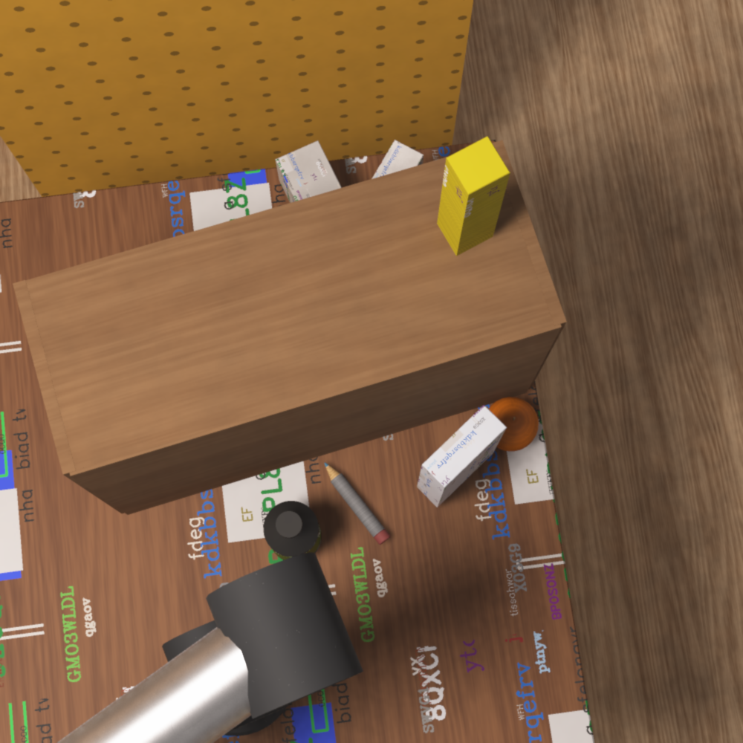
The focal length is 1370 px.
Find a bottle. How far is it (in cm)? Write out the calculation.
Location: (292, 530)
Opposite edges: (264, 535), (317, 522)
Apparent size = √((317 − 264)² + (535 − 522)²) = 55 px
Physical size ≈ 6.3 cm
Distance from the camera = focal length × physical size ÷ apparent size = 1370 × 6.3 ÷ 55 = 156.9 cm
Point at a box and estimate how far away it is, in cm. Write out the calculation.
Location: (472, 195)
Opposite edges: (441, 191), (502, 200)
Apparent size = √((502 − 441)² + (200 − 191)²) = 62 px
Physical size ≈ 6.0 cm
Distance from the camera = focal length × physical size ÷ apparent size = 1370 × 6.0 ÷ 62 = 132.6 cm
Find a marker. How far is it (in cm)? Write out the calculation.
Location: (357, 505)
Opposite edges: (325, 463), (385, 540)
Apparent size = √((385 − 325)² + (540 − 463)²) = 98 px
Physical size ≈ 12.1 cm
Distance from the camera = focal length × physical size ÷ apparent size = 1370 × 12.1 ÷ 98 = 169.2 cm
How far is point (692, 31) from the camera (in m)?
2.708
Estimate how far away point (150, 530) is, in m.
1.687
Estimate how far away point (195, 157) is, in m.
2.330
